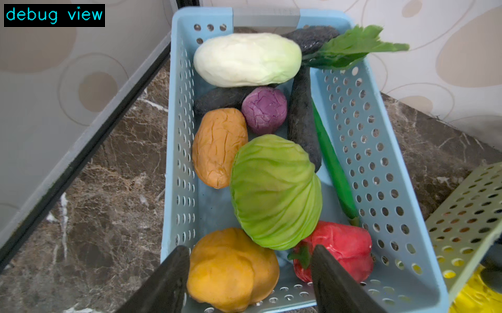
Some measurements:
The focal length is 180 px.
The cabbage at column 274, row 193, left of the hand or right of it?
right
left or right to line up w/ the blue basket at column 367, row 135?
right
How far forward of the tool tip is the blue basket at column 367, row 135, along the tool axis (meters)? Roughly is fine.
0.12
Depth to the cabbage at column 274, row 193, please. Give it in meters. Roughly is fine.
0.13
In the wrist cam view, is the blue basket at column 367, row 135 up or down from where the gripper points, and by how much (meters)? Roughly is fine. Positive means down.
-0.02
